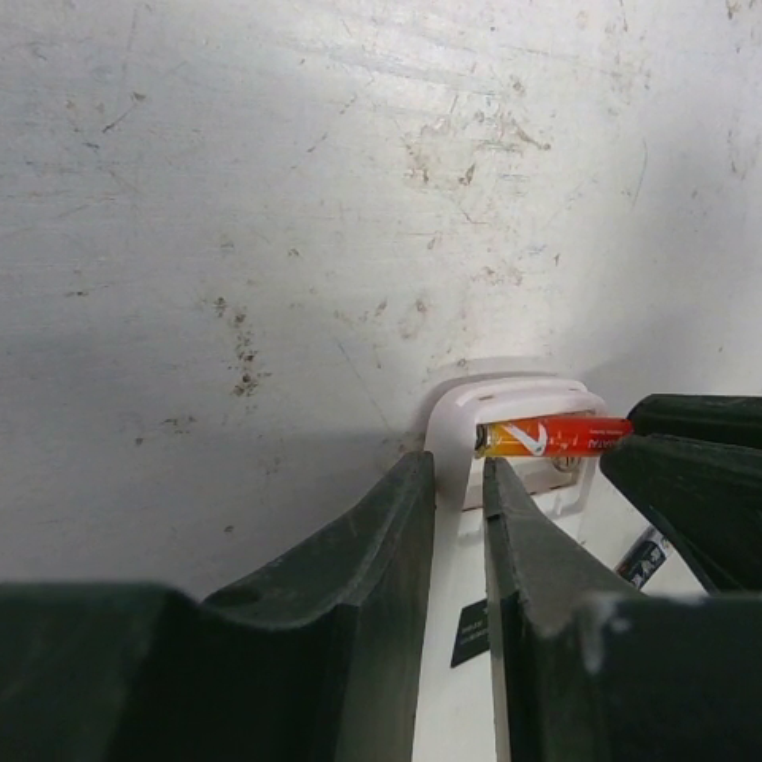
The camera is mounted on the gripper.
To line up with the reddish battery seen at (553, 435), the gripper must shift right.
